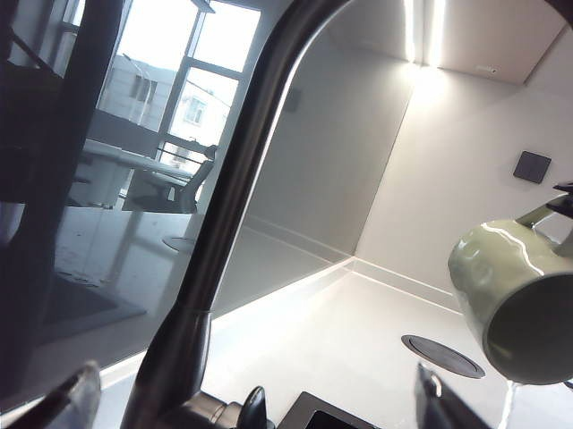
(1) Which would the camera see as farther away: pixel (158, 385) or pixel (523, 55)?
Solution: pixel (523, 55)
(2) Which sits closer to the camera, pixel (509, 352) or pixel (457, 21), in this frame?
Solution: pixel (509, 352)
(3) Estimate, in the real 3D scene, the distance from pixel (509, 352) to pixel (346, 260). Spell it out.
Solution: ninety-nine centimetres
